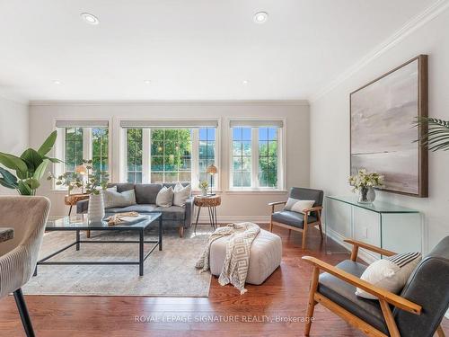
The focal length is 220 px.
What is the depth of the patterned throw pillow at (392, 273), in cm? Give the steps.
Edge pixels: (355, 294), (420, 253)
True size ≈ 45.7 cm
Apparent size = √((420 − 355)² + (294 − 253)²) = 77 px
Distance = focal length × true size / apparent size = 220 × 45.7 / 77 = 130.6 cm
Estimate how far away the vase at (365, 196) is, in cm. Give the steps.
Edge pixels: (358, 194), (375, 194)
True size ≈ 19.5 cm
Apparent size = 375 − 358 = 17 px
Distance = focal length × true size / apparent size = 220 × 19.5 / 17 = 252.4 cm
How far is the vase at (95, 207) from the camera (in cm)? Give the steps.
Edge pixels: (95, 193), (96, 222)
True size ≈ 35.0 cm
Apparent size = √((96 − 95)² + (222 − 193)²) = 29 px
Distance = focal length × true size / apparent size = 220 × 35.0 / 29 = 265.5 cm
